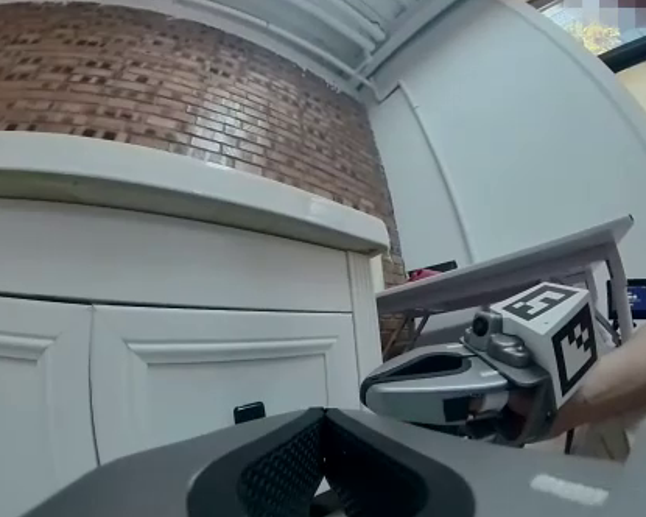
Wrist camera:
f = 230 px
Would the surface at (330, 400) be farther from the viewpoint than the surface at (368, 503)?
Yes
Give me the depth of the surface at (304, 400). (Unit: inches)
9.0 inches
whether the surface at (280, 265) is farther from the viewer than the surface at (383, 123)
No
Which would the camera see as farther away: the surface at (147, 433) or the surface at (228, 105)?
The surface at (228, 105)
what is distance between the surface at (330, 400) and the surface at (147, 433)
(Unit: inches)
7.9 inches
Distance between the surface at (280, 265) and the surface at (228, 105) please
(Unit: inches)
44.8 inches
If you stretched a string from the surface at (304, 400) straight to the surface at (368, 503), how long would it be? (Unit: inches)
7.4 inches
